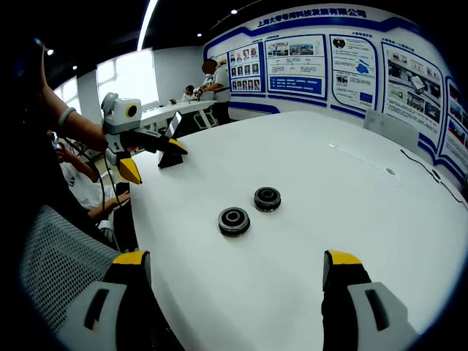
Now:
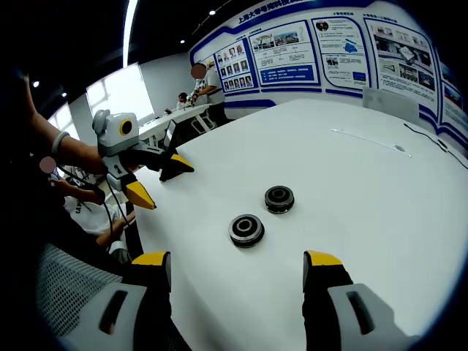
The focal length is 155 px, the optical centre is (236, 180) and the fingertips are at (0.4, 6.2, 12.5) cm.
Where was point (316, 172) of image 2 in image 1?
[305, 180]
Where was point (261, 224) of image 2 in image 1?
[248, 217]
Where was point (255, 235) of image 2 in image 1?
[241, 226]
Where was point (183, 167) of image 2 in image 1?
[178, 150]
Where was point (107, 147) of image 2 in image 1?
[112, 125]
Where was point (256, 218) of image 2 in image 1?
[244, 211]
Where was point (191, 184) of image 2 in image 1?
[187, 175]
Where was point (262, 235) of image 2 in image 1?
[247, 228]
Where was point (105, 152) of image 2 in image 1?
[109, 130]
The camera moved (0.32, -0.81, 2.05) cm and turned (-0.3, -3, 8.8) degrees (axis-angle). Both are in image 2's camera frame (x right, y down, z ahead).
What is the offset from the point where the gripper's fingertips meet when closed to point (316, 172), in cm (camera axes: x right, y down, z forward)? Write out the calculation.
Match in image 1: (305, 180)
Lens distortion: small
Without the rotation = (305, 180) rotated by (0.3, 3, -8.8) degrees = (314, 168)
Disparity in y = 168 - 172 = -4 px, too small to triangulate
Depth by eye ≈ 26.6 cm
Right of the camera ≈ 15.0 cm
Down from the camera ≈ -1.6 cm
From the fingertips = (right, down, depth) - fingertips = (15.0, -1.6, 26.6) - (0.4, 6.2, 12.5) = (14.6, -7.8, 14.1) cm
If I closed now, would that point be between the fingertips? no
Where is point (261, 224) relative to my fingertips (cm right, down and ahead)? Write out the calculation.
Match in image 1: (248, 217)
Lens distortion: small
Without the rotation = (248, 217) rotated by (0.3, 3, -8.8) degrees = (262, 213)
Disparity in y = 213 - 224 = -11 px
Pixels from centre = 213 - 180 = 33 px
Depth = (focal length · move down - pixels from centre · move ahead) / disparity = (155 · (-0.81) - 33 · 2.05) / (-11) = (-125.55 - 67.65) / (-11) = -193.2 / (-11) = 17.6 cm
Right of the camera = (x - centre x) · depth / focal length = (261 - 236) · 17.6 / 155 = 2.8 cm
Down from the camera = (y - centre y) · depth / focal length = (224 - 180) · 17.6 / 155 = 5.0 cm
From the fingertips = (right, down, depth) - fingertips = (2.8, 5.0, 17.6) - (0.4, 6.2, 12.5) = (2.4, -1.2, 5.1) cm
If I closed now, would that point be between the fingertips? no
